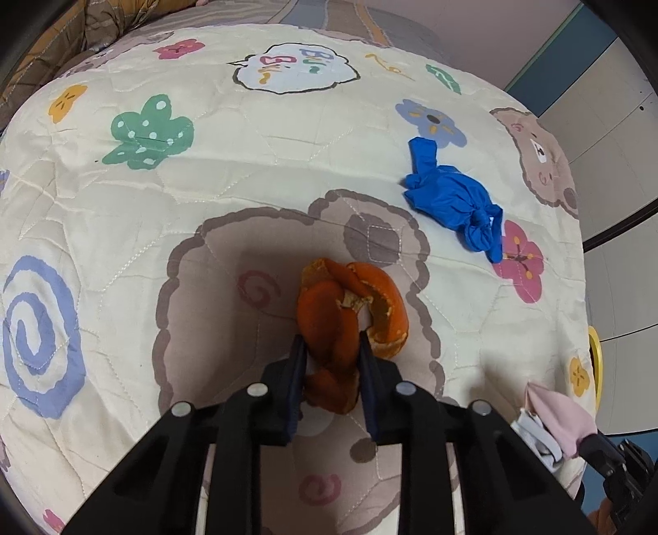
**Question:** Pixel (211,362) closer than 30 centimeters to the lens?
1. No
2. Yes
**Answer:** 2.

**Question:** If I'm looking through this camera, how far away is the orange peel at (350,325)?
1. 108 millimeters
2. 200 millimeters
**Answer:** 1.

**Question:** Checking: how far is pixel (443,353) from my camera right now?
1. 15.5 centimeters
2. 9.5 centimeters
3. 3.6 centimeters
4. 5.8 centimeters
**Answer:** 1.

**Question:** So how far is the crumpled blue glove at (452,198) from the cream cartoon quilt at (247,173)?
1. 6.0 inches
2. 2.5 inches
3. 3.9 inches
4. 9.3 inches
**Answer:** 1.

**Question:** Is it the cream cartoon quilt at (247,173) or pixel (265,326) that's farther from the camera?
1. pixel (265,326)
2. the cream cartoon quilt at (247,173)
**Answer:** 2.

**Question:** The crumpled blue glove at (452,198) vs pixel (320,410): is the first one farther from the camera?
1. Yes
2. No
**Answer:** 1.

